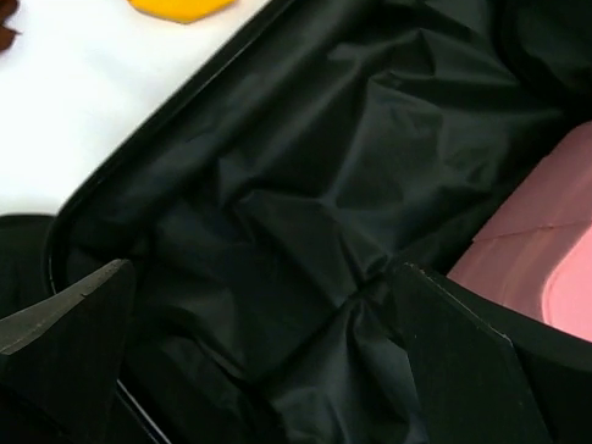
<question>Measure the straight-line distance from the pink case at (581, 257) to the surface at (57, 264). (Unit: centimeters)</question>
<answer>30.8 centimeters</answer>
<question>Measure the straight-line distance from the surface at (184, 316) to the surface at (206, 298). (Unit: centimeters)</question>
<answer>2.3 centimeters</answer>
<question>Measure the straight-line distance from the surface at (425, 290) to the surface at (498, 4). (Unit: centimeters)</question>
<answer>33.0 centimeters</answer>
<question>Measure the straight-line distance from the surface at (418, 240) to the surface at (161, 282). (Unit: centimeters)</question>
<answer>21.5 centimeters</answer>
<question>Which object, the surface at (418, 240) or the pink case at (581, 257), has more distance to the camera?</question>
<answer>the surface at (418, 240)</answer>
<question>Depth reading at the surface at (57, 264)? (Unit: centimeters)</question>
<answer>32.3 centimeters</answer>
